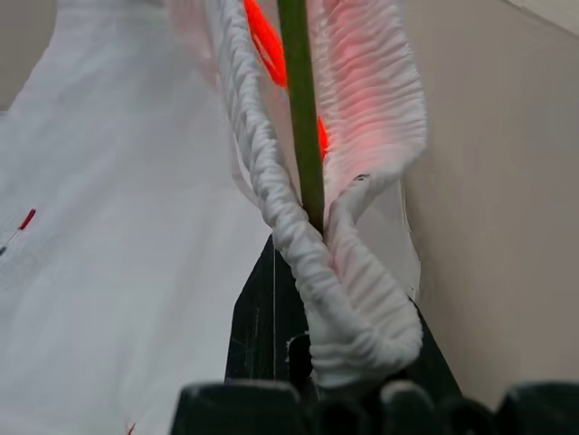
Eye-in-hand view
[request] Estimate the camera's range to point (402, 320). Give it in centimeters.
[reply] 6 cm.
[request] Guess how far point (360, 67) is from the lens. Give it in centimeters.
[reply] 10 cm.
[request] Of point (555, 390) and point (131, 398), which sits deeper in the scene?
[reply] Point (131, 398).
[request] What's the distance from my viewpoint to point (251, 304)? Give it in centimeters.
[reply] 7 cm.
[request] Say how far point (146, 411) is from point (555, 390). Give it in centimeters.
[reply] 18 cm.
[request] Where along the depth axis is point (141, 392), counting from the camera? Give it in centimeters.
[reply] 17 cm.
[request] what is distance of point (146, 411) to the camera
Give it in centimeters.
[reply] 17 cm.
[request] For the log: distance between point (360, 67) and point (251, 304)? Give it in centimeters.
[reply] 8 cm.
